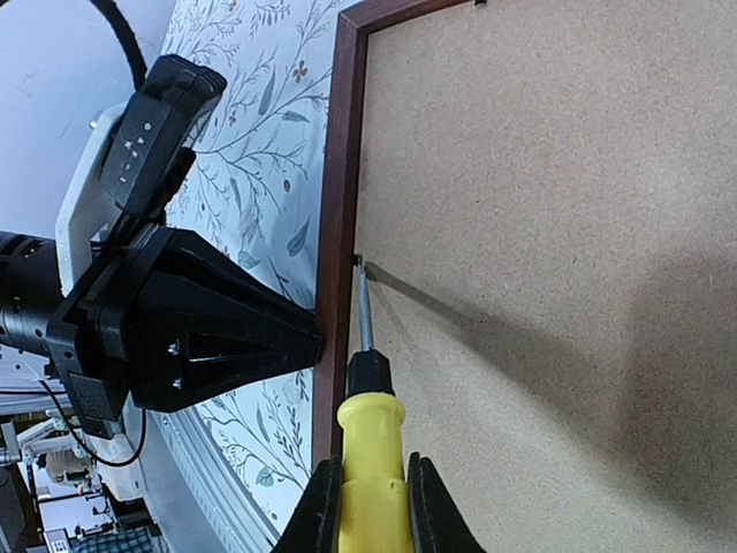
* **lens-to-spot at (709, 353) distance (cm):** 7.4
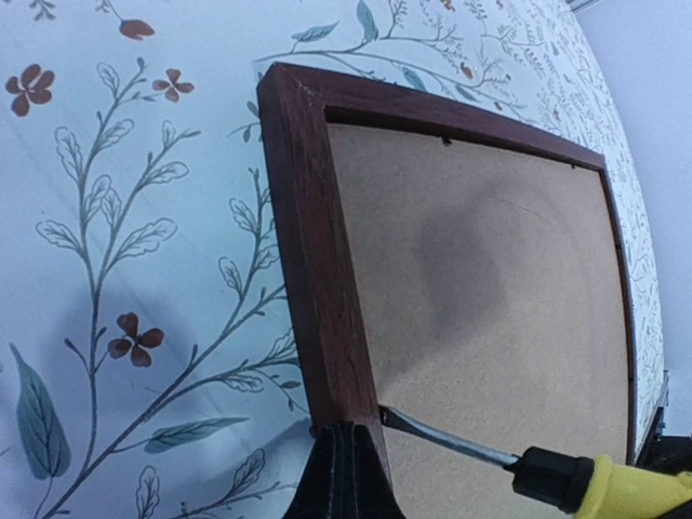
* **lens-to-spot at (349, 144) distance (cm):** 12.2
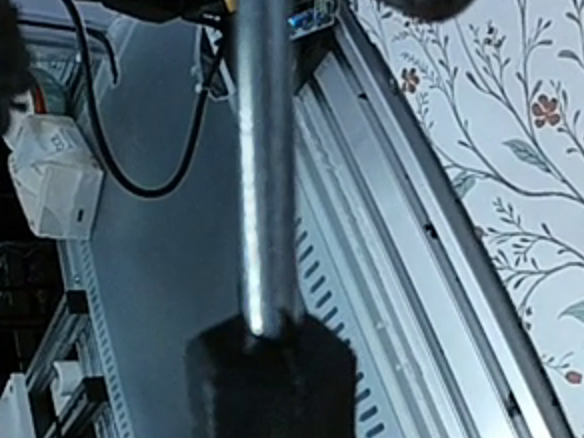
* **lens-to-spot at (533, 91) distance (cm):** 30.3
